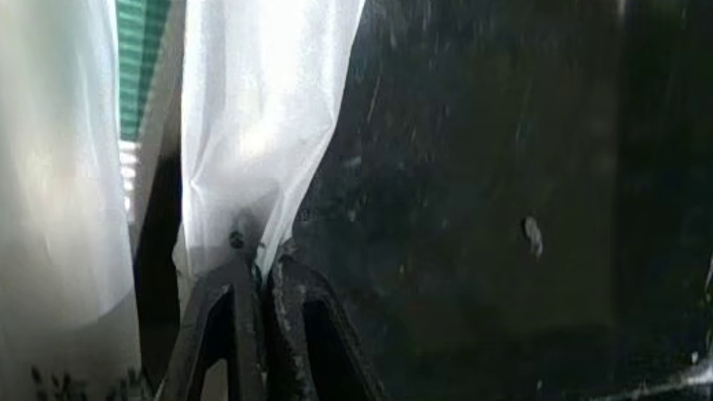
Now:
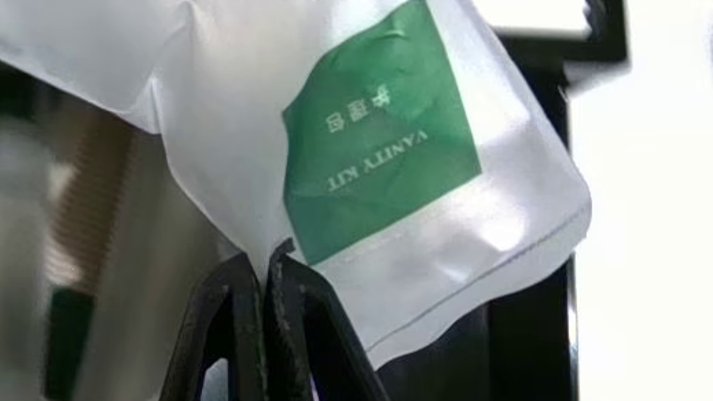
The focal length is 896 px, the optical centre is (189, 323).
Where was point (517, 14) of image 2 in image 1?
out of view
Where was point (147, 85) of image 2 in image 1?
out of view
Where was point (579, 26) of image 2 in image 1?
out of view
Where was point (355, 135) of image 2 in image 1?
out of view
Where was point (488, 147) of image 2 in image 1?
out of view
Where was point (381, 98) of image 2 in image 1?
out of view
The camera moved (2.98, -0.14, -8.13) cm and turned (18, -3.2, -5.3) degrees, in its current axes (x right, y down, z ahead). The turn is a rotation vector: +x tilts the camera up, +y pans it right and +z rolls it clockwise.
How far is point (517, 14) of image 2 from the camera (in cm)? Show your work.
Match in image 1: out of view, so can't triangulate
Estimated depth ≈ 22.3 cm
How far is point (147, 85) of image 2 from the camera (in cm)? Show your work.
Match in image 1: out of view, so can't triangulate
Estimated depth ≈ 13.1 cm
